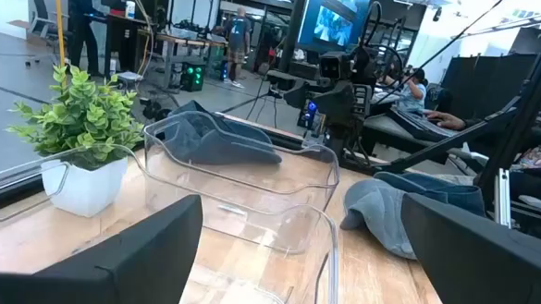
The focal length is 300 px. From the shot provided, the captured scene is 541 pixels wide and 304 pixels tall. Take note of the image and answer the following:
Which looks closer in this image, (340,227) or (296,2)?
(340,227)

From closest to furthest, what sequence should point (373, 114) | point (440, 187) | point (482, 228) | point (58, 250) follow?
1. point (482, 228)
2. point (58, 250)
3. point (440, 187)
4. point (373, 114)

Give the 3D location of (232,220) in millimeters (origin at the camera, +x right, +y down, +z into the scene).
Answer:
(-53, 96, 423)

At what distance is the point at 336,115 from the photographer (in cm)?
54.6

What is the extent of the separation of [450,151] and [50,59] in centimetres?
586.4

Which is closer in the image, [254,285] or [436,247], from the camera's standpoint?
[436,247]

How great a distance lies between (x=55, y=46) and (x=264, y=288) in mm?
5880

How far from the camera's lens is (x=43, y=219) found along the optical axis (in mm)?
337

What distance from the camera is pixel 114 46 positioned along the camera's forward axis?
15.095 ft

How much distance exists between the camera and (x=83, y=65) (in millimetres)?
4563

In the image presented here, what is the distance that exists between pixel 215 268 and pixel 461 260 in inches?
11.54

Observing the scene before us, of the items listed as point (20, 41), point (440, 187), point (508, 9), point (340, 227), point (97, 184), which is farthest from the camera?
point (20, 41)

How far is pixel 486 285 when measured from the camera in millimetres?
69

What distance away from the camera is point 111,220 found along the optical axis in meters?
0.364

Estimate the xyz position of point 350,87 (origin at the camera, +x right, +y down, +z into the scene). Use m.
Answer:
(0.141, -0.115, 0.533)

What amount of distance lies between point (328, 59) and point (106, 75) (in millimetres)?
5027

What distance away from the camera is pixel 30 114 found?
29.1 centimetres

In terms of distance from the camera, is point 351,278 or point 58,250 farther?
point 351,278

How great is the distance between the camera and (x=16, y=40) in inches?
193.03

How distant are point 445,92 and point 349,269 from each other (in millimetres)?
5419

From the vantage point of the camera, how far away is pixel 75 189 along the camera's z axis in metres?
0.338

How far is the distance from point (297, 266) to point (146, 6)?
516.3 centimetres

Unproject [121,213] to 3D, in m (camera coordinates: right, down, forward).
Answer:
(-0.190, 0.079, 0.380)
